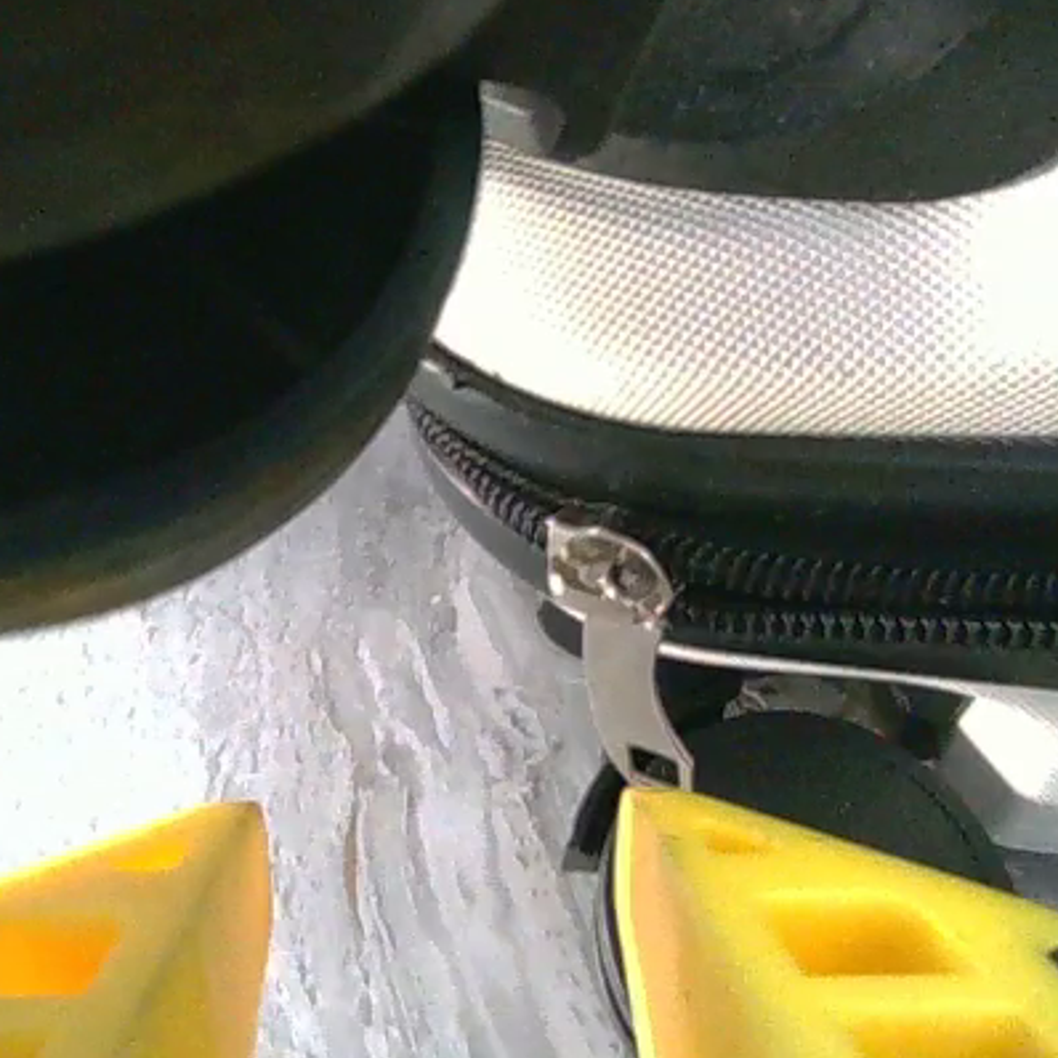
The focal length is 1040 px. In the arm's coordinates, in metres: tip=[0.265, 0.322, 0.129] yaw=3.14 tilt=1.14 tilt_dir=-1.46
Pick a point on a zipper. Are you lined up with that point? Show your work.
Zipper: at (750, 599)
Where the gripper would land if it went straight down: (594, 1052)
Gap right in the picture ≈ 0.034 m
Gap up in the picture ≈ 0.032 m
Picture right, in the arm's axes = (cos(yaw), sin(yaw)) = (cos(3.14), sin(3.14)) = (-1.000, 0.002)
Picture up, in the arm's axes = (-sin(yaw), cos(yaw)) = (-0.002, -1.000)
Move = gap right * picture right + gap up * picture up = 0.034 * (-1.000, 0.002) + 0.032 * (-0.002, -1.000) = (-0.034, -0.032) m
Goal = tip + move = (0.265, 0.322) + (-0.034, -0.032) = (0.231, 0.290) m
Length of the move = sqrt((-0.034)^2 + (-0.032)^2) = 0.047 m
Lined up (within 0.02 m)? 0.047 >= 0.02, so no
